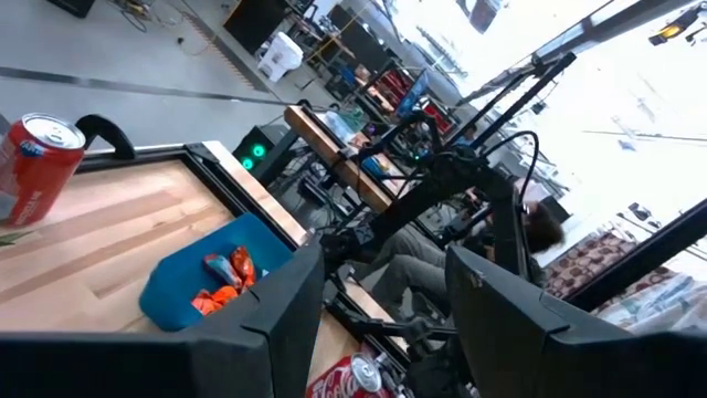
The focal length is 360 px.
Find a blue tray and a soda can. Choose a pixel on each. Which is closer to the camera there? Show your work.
Blue tray: pixel (180, 276), depth ~ 52.3 cm
Soda can: pixel (42, 143), depth ~ 35.8 cm
Depths: 35.8 < 52.3
Answer: soda can
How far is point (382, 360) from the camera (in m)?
0.722
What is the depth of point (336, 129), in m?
1.987
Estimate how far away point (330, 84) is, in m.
5.486
